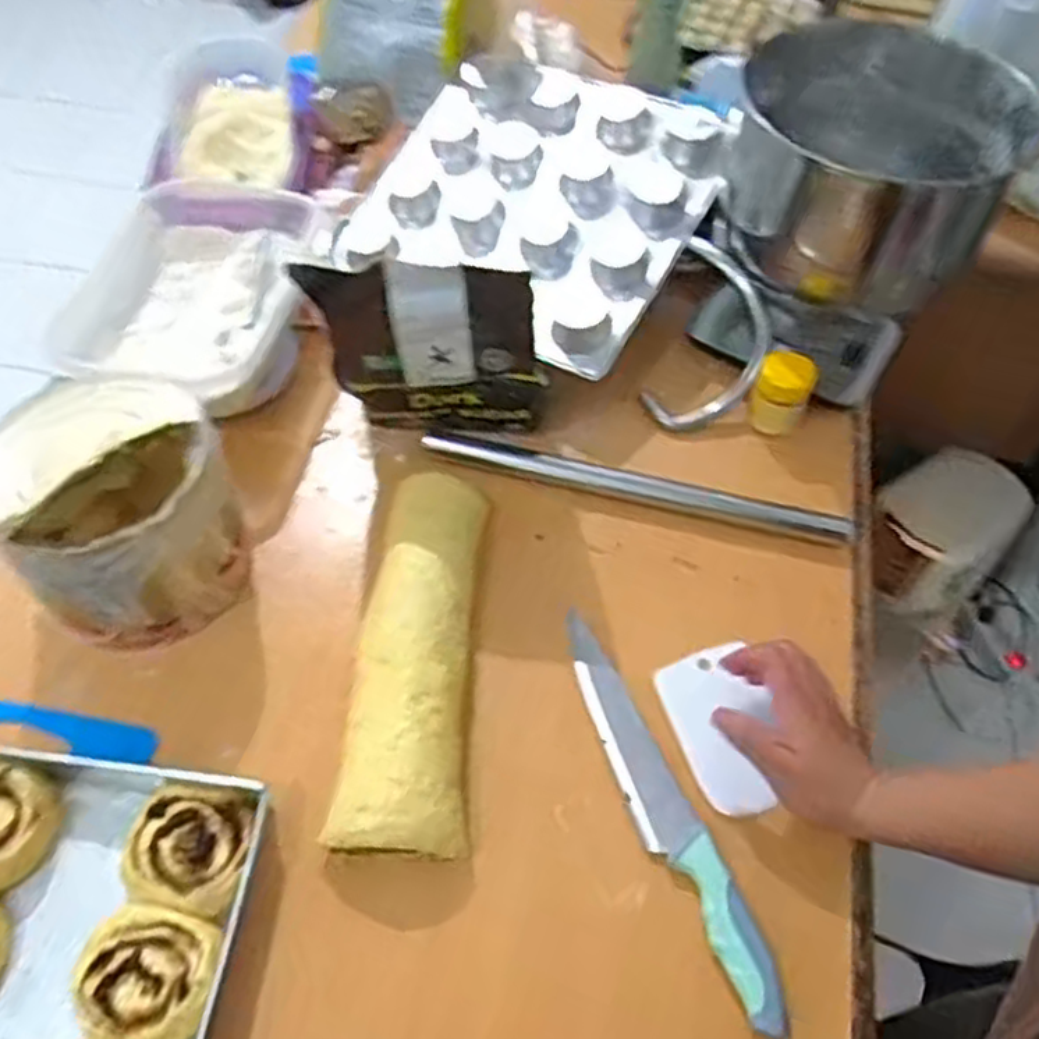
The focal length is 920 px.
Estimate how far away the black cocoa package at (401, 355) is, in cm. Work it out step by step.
Endpoints: (295, 282), (533, 292)
Real size ≈ 18.6 cm
Size in the image = sqrt((533 - 295)^2 + (292 - 282)^2) = 238 px
Depth = focal length * real size / size in the image = 920 * 18.6 / 238 = 71.9 cm
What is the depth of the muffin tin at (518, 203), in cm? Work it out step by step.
Endpoints: (407, 136), (673, 265)
Real size ≈ 27.5 cm
Size in the image = sqrt((673 - 407)^2 + (265 - 136)^2) = 296 px
Depth = focal length * real size / size in the image = 920 * 27.5 / 296 = 85.5 cm
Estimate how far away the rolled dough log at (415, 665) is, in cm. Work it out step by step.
Endpoints: (422, 473), (392, 853)
Real size ≈ 27.3 cm
Size in the image = sqrt((422 - 392)^2 + (853 - 473)^2) = 381 px
Depth = focal length * real size / size in the image = 920 * 27.3 / 381 = 65.9 cm
